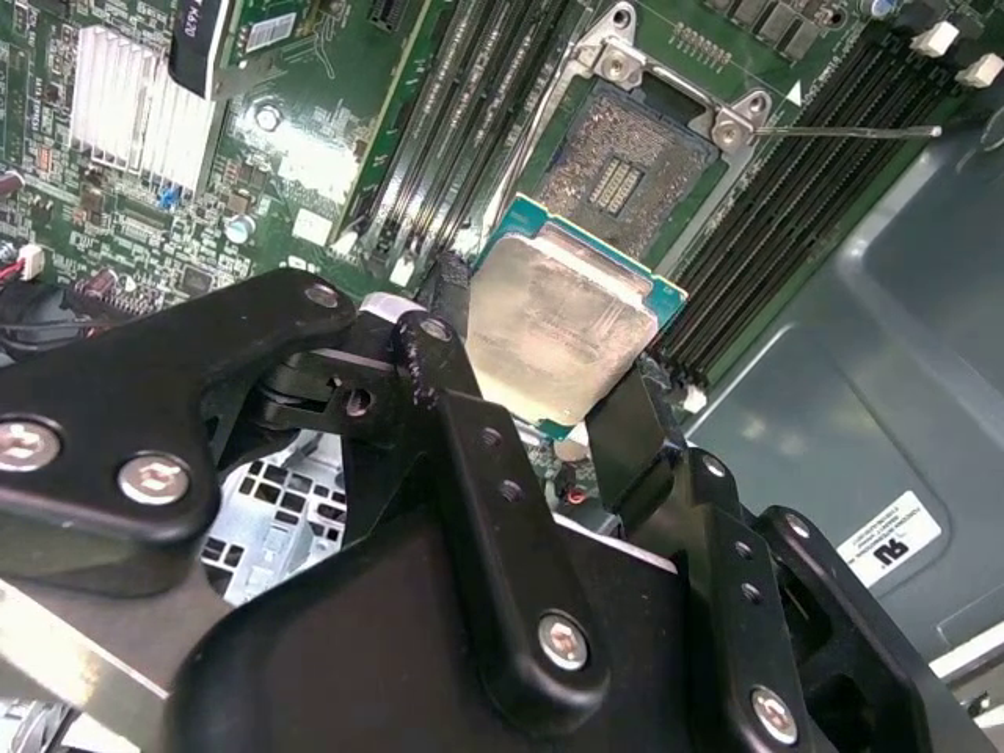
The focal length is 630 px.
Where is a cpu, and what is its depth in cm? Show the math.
Pixel: (557, 333)
Endpoints: (472, 276), (628, 369)
Size in the image = √((628 - 472)² + (369 - 276)²) = 182 px
True size ≈ 4.3 cm
Distance = focal length · true size / size in the image = 630 · 4.3 / 182 = 14.9 cm
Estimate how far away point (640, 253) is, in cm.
24.2
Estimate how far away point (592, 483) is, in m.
0.319
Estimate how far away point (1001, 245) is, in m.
0.184
